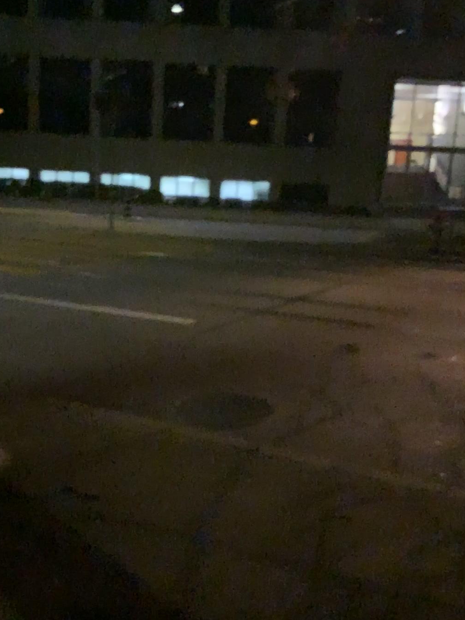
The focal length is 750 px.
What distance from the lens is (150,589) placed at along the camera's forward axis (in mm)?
2562

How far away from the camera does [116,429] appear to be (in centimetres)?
438

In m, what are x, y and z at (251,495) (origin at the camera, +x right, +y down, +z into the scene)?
(0.09, 0.86, 3.48)

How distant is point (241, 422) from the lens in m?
4.71

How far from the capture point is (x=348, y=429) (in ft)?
15.7

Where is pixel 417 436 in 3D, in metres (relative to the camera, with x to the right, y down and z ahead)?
(1.17, 0.81, 4.81)

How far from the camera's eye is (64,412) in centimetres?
466

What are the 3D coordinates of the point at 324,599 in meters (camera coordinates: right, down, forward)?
(0.31, 0.98, 2.56)

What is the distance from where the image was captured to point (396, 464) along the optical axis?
13.8 feet

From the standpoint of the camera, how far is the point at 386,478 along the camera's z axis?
3.94 meters

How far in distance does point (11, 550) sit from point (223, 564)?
0.81m

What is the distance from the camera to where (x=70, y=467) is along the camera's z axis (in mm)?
3714

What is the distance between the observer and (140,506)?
3.27 meters
